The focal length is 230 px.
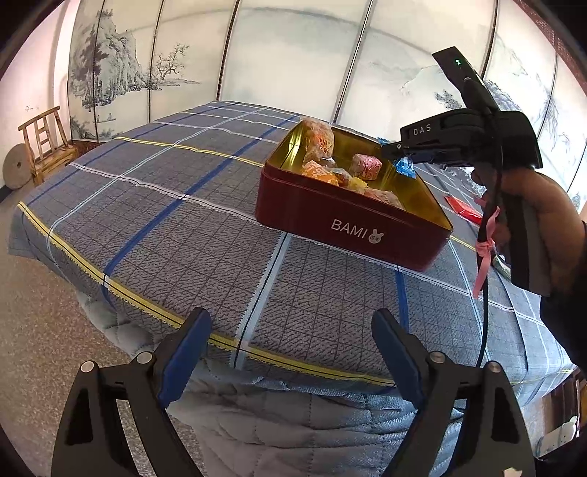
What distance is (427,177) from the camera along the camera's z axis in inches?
18.46

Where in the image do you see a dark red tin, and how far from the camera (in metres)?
(345,220), 0.173 metres

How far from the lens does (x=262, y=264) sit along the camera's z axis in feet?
0.519

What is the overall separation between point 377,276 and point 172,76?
1206 mm

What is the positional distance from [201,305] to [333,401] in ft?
0.453

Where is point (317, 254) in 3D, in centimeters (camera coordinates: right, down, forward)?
(2.0, 0.4, 17.8)

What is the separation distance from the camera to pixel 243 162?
271mm

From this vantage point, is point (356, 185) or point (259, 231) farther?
point (356, 185)

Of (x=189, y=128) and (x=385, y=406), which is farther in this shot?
(x=189, y=128)

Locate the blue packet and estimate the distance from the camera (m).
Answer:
(404, 167), 0.230 m

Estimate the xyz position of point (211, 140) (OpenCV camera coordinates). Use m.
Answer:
(-0.127, -0.172, 0.311)

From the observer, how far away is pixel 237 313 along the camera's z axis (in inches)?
4.95

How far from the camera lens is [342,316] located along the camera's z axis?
0.464 feet

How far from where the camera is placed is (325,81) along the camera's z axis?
2.171 feet

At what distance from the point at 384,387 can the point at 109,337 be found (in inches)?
12.17

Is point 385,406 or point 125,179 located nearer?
point 385,406

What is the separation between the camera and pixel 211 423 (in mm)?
180

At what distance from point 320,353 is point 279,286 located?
52 millimetres

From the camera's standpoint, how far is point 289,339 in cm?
12.2
